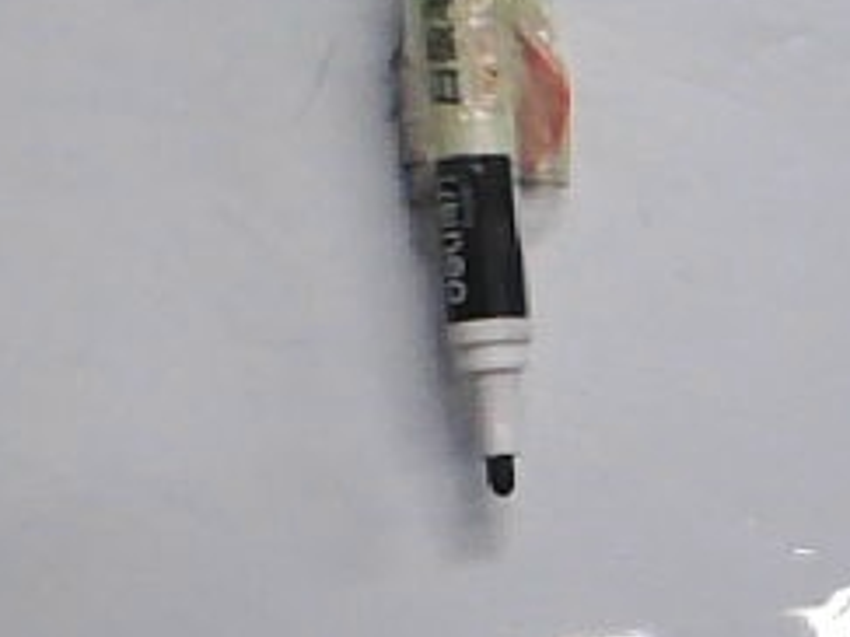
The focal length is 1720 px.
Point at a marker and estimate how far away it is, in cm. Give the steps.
Location: (466, 131)
Edge pixels: (420, 96), (510, 89)
Span in the image = √((510 - 420)² + (96 - 89)²) = 90 px
True span ≈ 1.5 cm
Depth = focal length · true span / span in the image = 1720 · 1.5 / 90 = 28.7 cm
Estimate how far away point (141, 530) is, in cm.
30.0
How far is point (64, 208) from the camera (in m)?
0.306
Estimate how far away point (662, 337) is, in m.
0.315
